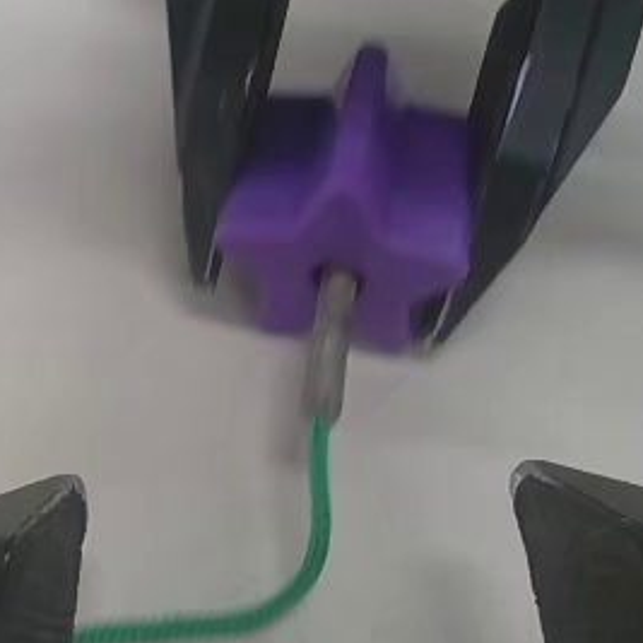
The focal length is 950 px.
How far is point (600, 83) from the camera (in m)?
0.121
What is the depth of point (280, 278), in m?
0.128
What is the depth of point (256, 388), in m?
0.135
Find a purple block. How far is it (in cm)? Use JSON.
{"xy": [357, 186], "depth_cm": 11.5}
